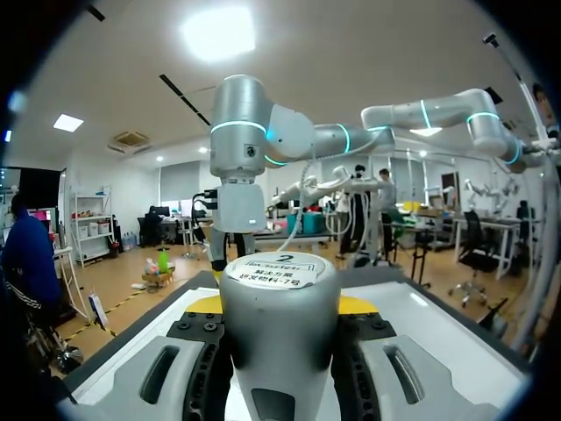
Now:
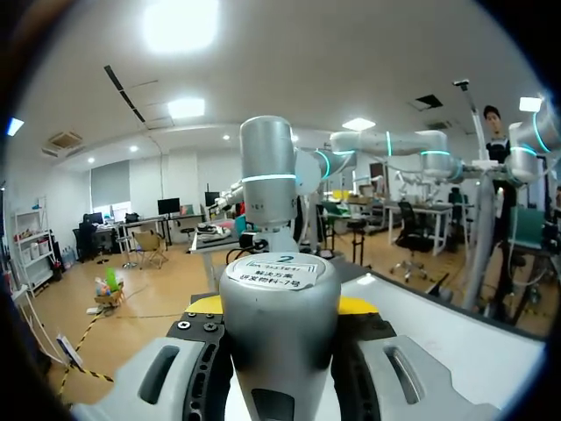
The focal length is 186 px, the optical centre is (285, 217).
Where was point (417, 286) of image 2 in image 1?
[472, 312]
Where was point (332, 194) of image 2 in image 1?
[403, 205]
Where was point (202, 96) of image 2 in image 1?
hidden
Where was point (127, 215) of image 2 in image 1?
[194, 211]
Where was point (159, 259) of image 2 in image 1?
hidden
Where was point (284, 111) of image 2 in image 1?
[349, 115]
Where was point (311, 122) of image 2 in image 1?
hidden
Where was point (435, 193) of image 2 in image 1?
[503, 204]
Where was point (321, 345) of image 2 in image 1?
on the gripper
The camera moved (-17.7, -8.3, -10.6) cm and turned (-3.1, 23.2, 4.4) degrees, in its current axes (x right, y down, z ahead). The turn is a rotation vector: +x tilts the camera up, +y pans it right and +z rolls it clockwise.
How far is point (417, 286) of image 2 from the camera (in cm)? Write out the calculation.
In image 1: (472, 312)
Lens distortion: too large to triangulate
Depth ≈ 158.1 cm
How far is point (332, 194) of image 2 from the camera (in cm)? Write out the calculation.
In image 1: (403, 205)
Lens distortion: too large to triangulate
Depth ≈ 493.4 cm
